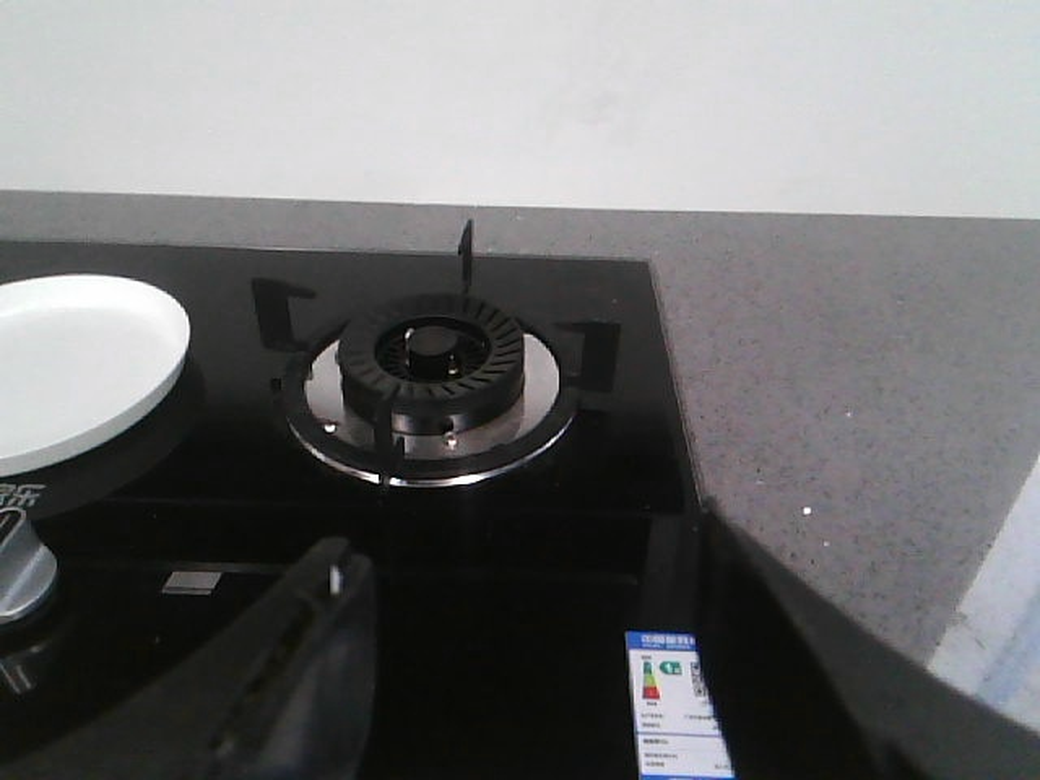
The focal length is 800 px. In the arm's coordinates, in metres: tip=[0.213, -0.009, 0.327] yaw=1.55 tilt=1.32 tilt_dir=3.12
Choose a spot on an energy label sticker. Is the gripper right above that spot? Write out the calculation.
Energy label sticker: at (675, 701)
Spot straight below the gripper: below the image
Error right in the image ≈ 0.058 m
Error up in the image ≈ 0.112 m
Image right, in the arm's axes = (cos(yaw), sin(yaw)) = (cos(1.55), sin(1.55)) = (0.021, 1.000)
Image up, in the arm's axes = (-sin(yaw), cos(yaw)) = (-1.000, 0.021)
Move = error right * image right + error up * image up = 0.058 * (0.021, 1.000) + 0.112 * (-1.000, 0.021) = (-0.111, 0.060) m
New position = tip + move = (0.213, -0.009) + (-0.111, 0.060) = (0.102, 0.051) m
Length of the move = sqrt((-0.111)^2 + 0.060^2) = 0.126 m
Lined up (within 0.02 m)? 0.126 >= 0.02, so no
